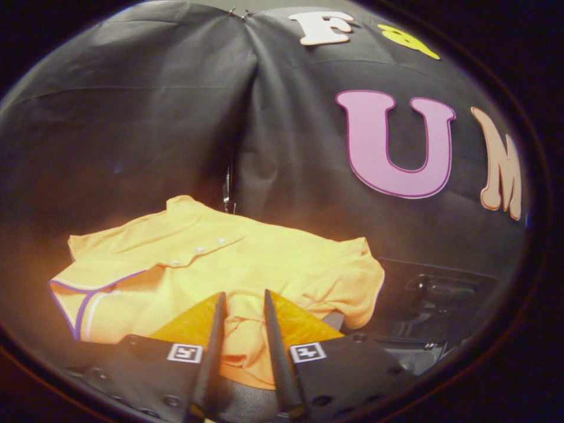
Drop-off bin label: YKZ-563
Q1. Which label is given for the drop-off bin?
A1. The drop-off bin label is YKZ-563.

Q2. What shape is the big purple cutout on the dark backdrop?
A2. It's shaped like a capital letter U.

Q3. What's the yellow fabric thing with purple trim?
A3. a short-sleeved shirt

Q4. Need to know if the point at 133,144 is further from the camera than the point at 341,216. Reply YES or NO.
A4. NO

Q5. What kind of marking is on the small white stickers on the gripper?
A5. black-and-white square tag markers

